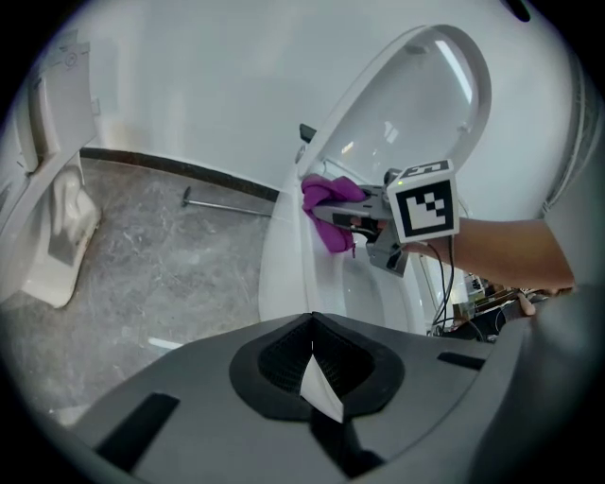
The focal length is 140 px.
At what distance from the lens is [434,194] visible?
0.101 metres

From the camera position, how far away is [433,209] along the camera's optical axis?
10.7 cm

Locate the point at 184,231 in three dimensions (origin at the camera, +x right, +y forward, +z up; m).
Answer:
(-0.554, 0.527, 0.048)

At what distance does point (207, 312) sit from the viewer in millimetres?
444

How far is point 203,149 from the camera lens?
53.5cm

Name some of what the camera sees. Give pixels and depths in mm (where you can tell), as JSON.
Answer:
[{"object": "seat", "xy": [285, 275]}, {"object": "cloth", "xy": [332, 235], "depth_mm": 222}]

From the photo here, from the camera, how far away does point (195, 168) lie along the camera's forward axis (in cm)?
60.3

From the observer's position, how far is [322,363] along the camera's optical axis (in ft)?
0.293

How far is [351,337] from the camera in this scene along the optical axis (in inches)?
2.79

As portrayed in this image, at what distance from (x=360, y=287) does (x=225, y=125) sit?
85.2 centimetres

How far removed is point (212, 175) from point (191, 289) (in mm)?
591

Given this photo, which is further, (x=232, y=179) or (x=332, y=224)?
(x=232, y=179)

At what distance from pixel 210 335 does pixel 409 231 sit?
0.644 meters

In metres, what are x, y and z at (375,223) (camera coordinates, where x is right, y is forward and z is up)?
(0.087, 0.174, 0.024)

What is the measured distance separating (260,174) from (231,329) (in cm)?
73.3

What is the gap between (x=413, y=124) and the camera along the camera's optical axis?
0.233m

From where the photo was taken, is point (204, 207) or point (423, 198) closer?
point (423, 198)

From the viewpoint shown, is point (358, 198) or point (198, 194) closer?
point (358, 198)
